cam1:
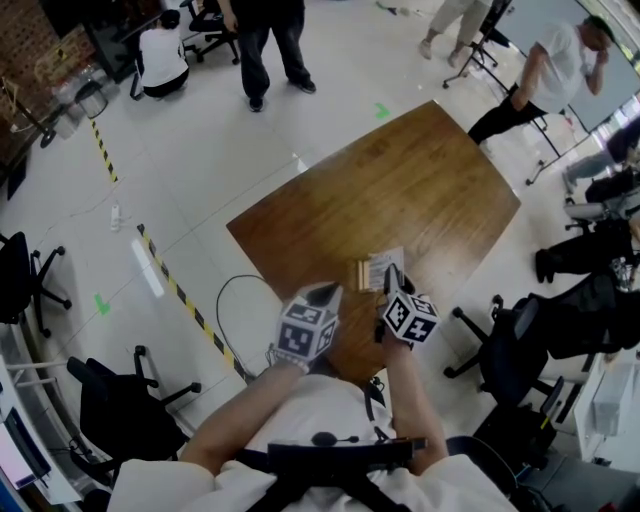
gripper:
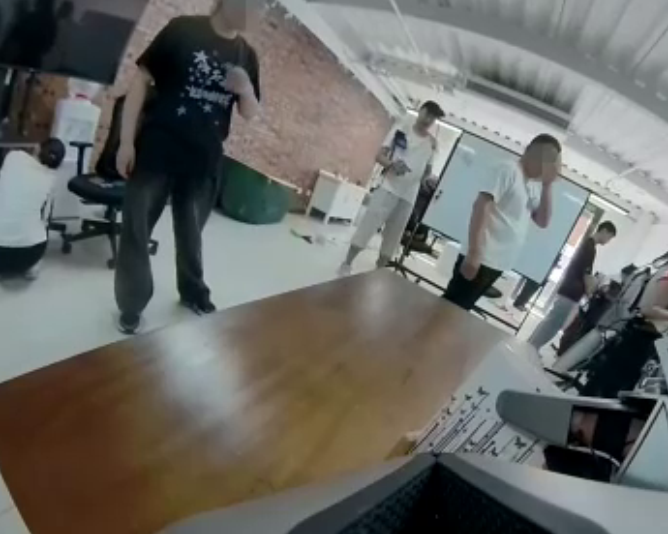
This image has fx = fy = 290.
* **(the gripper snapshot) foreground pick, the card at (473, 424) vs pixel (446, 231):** The card at (473, 424)
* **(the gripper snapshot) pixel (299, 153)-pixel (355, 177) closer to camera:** Pixel (299, 153)
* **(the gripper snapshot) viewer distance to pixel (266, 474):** 0.8 feet
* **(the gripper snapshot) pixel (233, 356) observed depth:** 1.2 feet
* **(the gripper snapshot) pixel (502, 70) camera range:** 9.5 feet
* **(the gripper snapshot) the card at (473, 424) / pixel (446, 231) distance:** 7.6 feet
